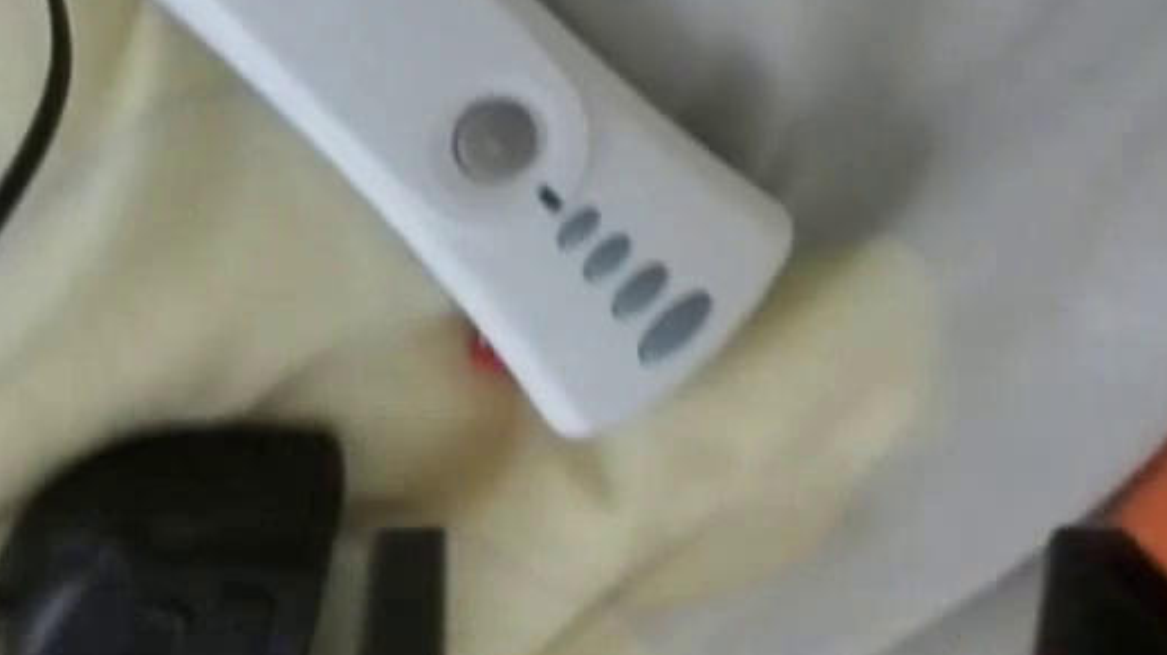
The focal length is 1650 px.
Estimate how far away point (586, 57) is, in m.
0.290
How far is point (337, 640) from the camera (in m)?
0.372
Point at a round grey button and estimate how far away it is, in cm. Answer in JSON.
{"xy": [497, 137], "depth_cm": 28.7}
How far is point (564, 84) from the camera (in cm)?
28.5
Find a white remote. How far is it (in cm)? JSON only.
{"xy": [586, 227], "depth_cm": 29.4}
